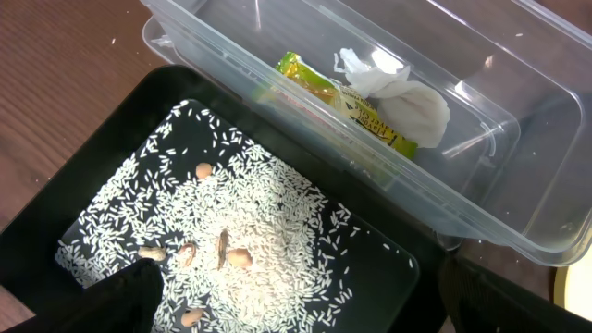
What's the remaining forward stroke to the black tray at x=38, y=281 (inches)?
It's 3.4 in.

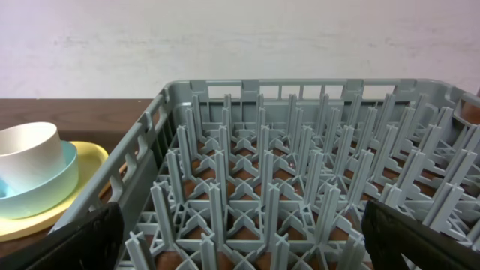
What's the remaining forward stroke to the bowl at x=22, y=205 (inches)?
It's 5.7 in.

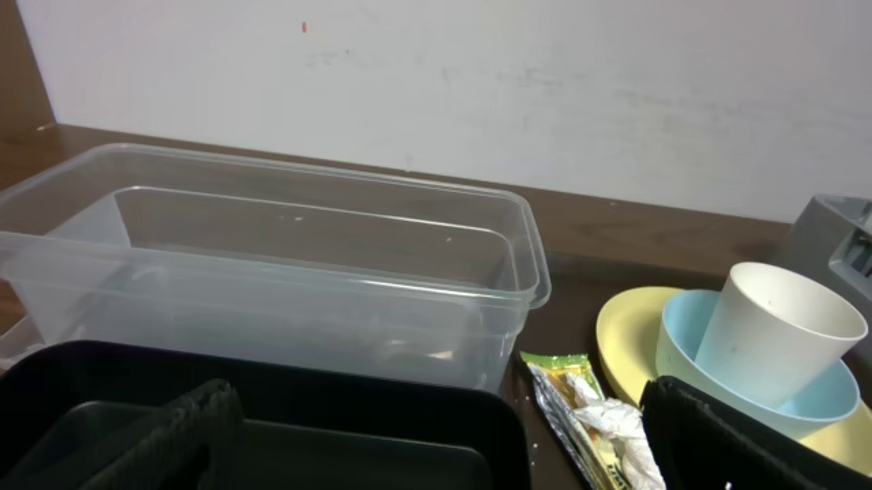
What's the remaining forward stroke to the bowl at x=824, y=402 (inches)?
It's 5.2 in.

